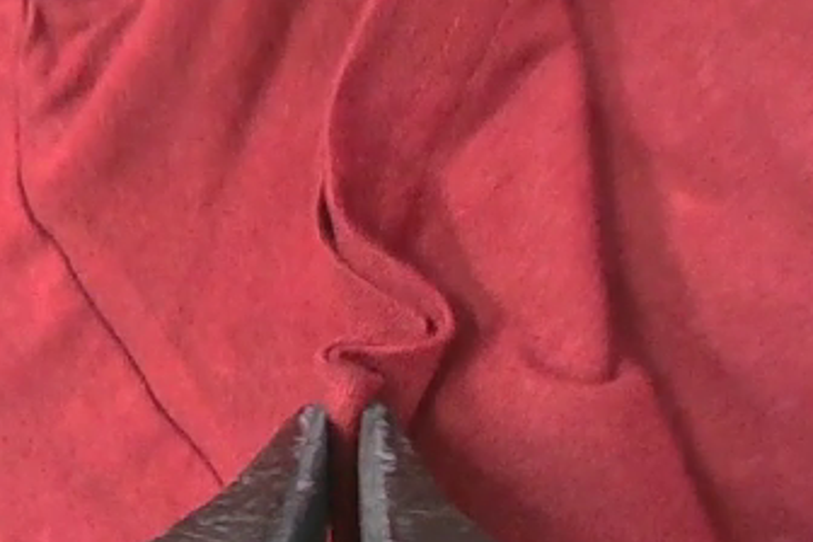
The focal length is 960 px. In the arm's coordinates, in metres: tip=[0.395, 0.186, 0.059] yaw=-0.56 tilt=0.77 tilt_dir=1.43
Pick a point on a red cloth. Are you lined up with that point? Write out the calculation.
Red cloth: pixel (625, 105)
Spot straight below the gripper: (343, 430)
Error right in the image ≈ 0.037 m
Error up in the image ≈ 0.050 m
Image right, in the arm's axes = (cos(yaw), sin(yaw)) = (cos(-0.56), sin(-0.56)) = (0.847, -0.531)
Image up, in the arm's axes = (-sin(yaw), cos(yaw)) = (0.531, 0.847)
Move = error right × image right + error up × image up = 0.037 × (0.847, -0.531) + 0.050 × (0.531, 0.847) = (0.058, 0.023) m
Goal = tip + move = (0.395, 0.186) + (0.058, 0.023) = (0.453, 0.209) m
Length of the move = √(0.058² + 0.023²) = 0.062 m
Lined up (within 0.02 m)? 0.062 ≥ 0.02, so no
